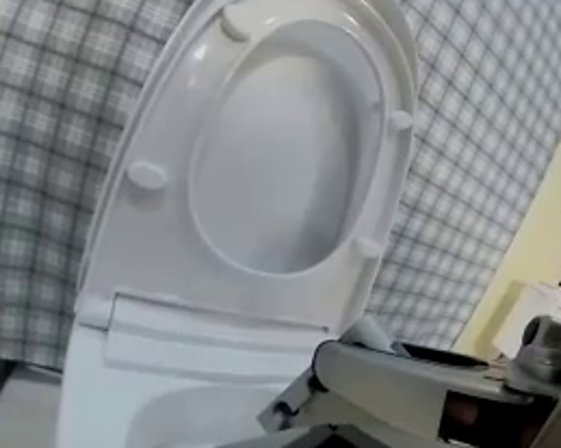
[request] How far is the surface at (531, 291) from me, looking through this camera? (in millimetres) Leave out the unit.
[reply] 1019
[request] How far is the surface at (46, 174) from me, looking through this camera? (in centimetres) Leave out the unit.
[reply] 54.5
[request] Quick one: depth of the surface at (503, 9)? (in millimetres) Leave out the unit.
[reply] 700
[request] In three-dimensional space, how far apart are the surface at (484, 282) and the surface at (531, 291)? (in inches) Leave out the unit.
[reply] 7.9
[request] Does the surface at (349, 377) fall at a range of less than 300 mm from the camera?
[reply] Yes
